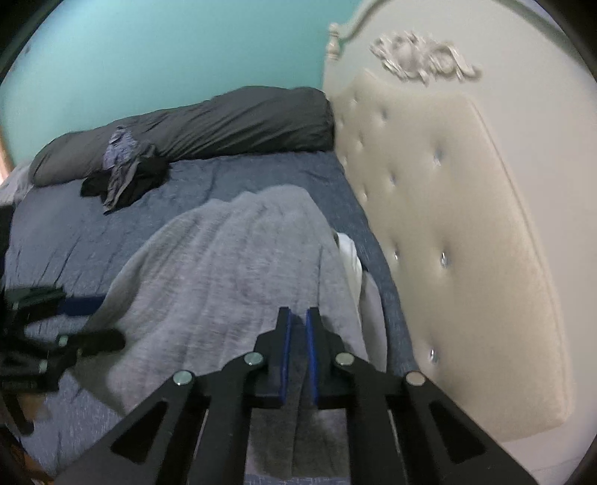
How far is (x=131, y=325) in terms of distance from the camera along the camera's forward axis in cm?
14.5

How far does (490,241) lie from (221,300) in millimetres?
255

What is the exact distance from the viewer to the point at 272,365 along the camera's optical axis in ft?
0.25

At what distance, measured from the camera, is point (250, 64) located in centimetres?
76.8

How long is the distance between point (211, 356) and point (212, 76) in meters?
1.18

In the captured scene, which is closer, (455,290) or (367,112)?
(455,290)

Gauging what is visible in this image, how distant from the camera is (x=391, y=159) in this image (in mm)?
378

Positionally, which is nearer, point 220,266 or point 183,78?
point 220,266

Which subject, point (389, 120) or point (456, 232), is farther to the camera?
point (389, 120)

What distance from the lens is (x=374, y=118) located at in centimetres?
42.3

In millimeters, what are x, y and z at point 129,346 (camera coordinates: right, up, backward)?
(-124, -67, -127)

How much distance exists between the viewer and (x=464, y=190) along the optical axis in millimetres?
210

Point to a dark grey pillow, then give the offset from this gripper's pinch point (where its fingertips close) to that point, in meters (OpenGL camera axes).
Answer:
[209,126], offset (-0.318, 0.503, -0.566)

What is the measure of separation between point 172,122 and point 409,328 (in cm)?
101.5

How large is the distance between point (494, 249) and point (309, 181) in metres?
0.54

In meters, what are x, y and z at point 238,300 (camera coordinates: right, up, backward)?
(-0.037, -0.028, -0.140)

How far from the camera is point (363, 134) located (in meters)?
0.49

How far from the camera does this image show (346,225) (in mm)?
505

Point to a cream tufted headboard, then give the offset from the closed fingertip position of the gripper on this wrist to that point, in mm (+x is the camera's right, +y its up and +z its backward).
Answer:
(447,223), offset (191, 77, -116)
